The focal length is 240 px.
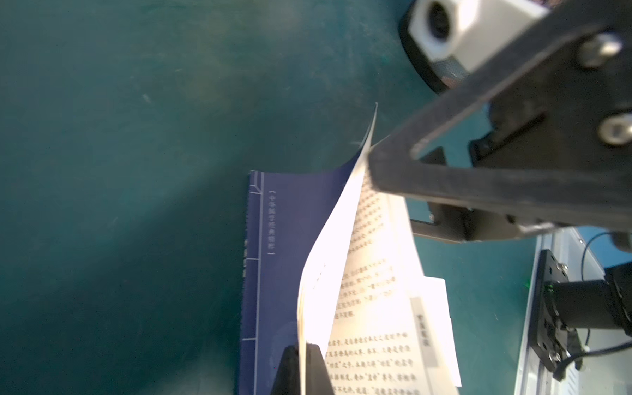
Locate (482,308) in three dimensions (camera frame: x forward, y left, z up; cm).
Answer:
(28.4, -19.7, -12.3)

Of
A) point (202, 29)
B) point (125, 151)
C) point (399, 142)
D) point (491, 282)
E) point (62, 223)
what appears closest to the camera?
point (399, 142)

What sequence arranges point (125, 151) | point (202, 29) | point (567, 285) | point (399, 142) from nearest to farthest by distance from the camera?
point (399, 142) → point (125, 151) → point (202, 29) → point (567, 285)

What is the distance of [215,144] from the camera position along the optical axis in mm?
179

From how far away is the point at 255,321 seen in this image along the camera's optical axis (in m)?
0.155

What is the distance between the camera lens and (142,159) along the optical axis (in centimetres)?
15.1

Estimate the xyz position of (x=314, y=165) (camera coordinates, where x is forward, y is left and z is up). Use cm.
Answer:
(22.0, 0.2, 2.7)

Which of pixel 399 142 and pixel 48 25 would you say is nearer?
pixel 399 142

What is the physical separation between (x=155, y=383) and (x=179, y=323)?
0.028 meters

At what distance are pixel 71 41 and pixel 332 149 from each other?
203 millimetres

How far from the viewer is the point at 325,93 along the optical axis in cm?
25.7

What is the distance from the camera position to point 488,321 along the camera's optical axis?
28.2cm

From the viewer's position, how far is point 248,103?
205mm

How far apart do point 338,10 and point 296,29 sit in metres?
0.093

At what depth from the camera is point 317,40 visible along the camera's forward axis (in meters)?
0.278

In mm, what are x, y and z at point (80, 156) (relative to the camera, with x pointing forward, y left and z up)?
(136, 140, 23)

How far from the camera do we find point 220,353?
0.140m

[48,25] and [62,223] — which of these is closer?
[62,223]

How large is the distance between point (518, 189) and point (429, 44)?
11.3 centimetres

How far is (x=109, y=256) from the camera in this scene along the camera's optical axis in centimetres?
12.8

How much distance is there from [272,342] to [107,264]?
0.354 ft

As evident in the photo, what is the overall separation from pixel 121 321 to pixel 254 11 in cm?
27.1

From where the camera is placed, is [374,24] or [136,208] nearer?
[136,208]
